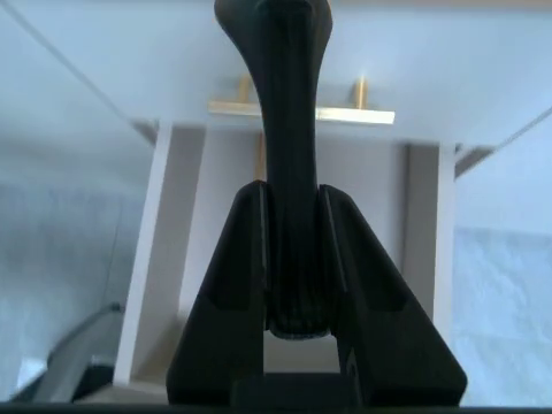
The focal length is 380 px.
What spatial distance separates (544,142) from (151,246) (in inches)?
15.28

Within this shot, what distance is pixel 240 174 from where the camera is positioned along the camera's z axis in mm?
546

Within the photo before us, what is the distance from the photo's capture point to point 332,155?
54.4cm

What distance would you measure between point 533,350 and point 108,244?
3.292 ft

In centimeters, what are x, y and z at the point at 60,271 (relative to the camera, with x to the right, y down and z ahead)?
(-54.8, 16.6, 93.5)

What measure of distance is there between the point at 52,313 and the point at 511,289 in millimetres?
1091

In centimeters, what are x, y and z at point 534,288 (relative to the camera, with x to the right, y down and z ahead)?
(56.7, 17.9, 83.6)

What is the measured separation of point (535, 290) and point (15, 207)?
1.263 metres

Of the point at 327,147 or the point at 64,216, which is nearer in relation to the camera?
the point at 327,147

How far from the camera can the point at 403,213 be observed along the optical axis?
524 millimetres

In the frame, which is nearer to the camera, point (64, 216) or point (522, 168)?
point (522, 168)

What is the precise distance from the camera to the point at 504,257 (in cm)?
84.4

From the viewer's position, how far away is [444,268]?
15.28 inches

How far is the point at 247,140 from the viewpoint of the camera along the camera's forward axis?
0.550 metres

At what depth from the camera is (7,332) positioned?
3.055ft

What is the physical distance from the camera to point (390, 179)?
0.531m
